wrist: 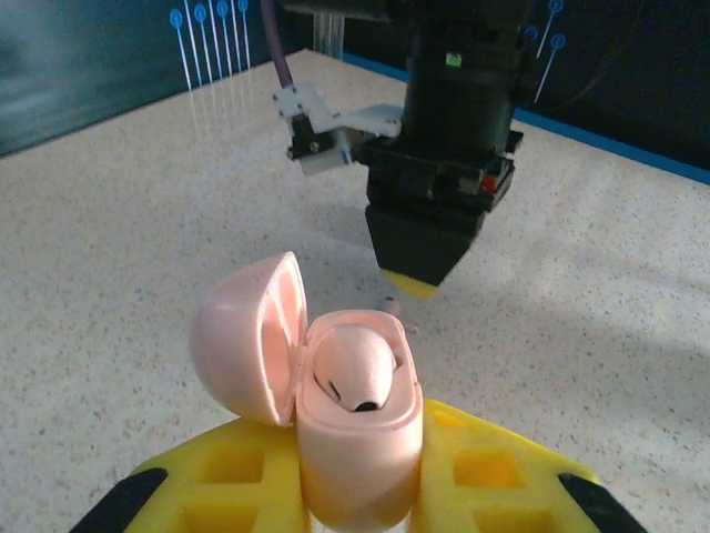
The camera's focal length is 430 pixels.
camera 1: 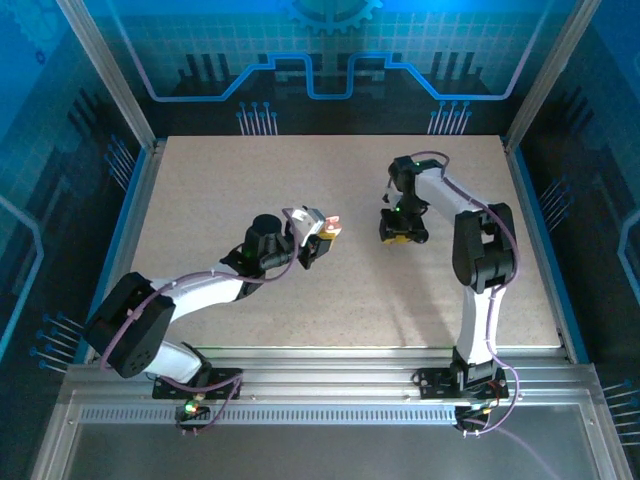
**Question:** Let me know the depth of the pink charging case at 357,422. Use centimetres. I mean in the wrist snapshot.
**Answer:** Roughly 6.1 cm from the viewpoint.

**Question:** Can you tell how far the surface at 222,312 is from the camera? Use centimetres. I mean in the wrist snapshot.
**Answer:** Around 6.5 cm.

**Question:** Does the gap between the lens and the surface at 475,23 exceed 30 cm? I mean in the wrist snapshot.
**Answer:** No.

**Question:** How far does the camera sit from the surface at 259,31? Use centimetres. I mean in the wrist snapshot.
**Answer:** About 63.0 cm from the camera.

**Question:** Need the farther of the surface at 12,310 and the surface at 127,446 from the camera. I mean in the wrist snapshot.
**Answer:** That would be the surface at 12,310.

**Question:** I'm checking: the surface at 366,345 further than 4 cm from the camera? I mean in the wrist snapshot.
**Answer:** Yes.

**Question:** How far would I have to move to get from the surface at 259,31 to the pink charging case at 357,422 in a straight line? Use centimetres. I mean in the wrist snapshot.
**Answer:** roughly 69.1 cm

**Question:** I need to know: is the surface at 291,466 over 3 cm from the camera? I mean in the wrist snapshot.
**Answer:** Yes.

